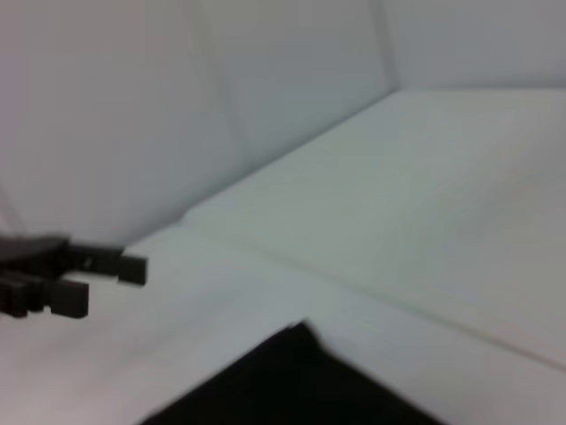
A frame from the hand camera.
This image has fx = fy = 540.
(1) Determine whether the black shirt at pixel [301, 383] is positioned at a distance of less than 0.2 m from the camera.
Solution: no
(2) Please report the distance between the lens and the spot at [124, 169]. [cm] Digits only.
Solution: 84.6
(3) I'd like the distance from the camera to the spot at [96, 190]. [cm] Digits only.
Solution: 83.2
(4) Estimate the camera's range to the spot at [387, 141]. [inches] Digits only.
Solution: 34.6
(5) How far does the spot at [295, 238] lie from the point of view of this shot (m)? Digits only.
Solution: 0.673
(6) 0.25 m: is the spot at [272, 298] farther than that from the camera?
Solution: yes
